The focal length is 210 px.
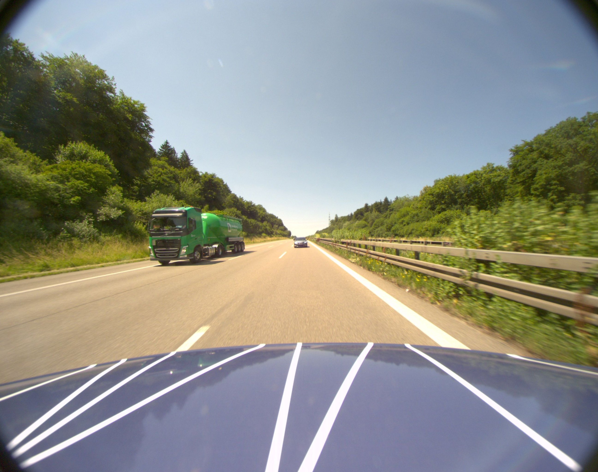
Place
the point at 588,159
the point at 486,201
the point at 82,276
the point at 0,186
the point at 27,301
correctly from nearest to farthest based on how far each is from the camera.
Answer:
1. the point at 27,301
2. the point at 82,276
3. the point at 0,186
4. the point at 588,159
5. the point at 486,201

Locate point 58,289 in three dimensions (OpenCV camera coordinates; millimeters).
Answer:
(-9006, 1909, 7831)

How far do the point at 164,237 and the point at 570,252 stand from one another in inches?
608

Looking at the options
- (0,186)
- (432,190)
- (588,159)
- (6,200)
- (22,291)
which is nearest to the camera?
(22,291)

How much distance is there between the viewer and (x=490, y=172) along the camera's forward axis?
51.3 metres

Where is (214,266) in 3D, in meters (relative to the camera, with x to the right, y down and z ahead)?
(-5.23, 1.70, 12.84)

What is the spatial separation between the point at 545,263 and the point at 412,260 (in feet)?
16.1

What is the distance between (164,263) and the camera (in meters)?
13.6

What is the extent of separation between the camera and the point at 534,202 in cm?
3730

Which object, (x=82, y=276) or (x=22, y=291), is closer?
(x=22, y=291)

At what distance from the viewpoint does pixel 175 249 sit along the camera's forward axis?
12703mm

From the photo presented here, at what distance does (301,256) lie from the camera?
16.4 meters

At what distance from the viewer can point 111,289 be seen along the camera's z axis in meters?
7.60

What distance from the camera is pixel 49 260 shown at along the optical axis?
13105 millimetres

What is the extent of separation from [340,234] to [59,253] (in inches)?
806

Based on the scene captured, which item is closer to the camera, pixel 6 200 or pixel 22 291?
pixel 22 291

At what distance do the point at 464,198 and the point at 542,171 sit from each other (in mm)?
16001

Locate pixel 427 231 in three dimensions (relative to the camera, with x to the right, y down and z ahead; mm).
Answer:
(29900, -1736, 49420)

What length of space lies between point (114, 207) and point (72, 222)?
3464 mm

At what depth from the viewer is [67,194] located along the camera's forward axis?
18.7 m

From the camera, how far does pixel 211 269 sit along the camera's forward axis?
11.7 metres

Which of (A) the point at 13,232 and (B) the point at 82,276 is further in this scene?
(A) the point at 13,232

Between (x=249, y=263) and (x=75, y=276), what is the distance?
8.83 meters
